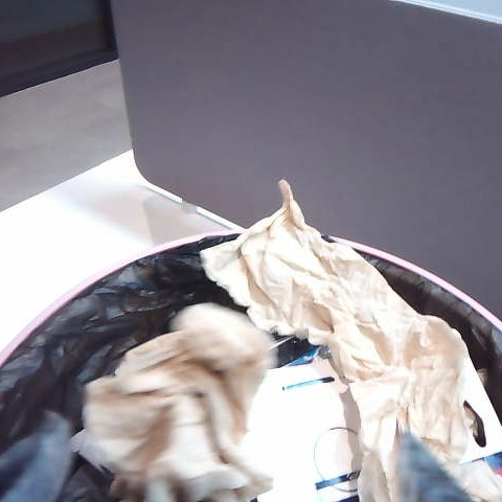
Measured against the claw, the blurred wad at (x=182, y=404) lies left.
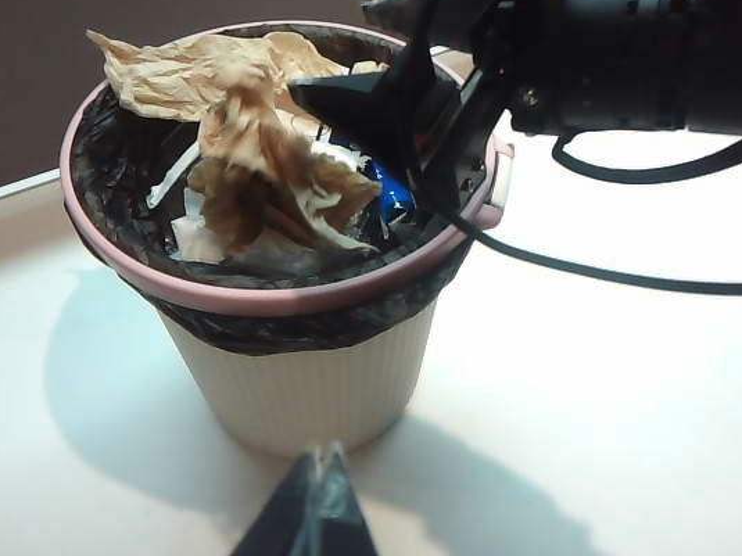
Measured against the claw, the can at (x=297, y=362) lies left.
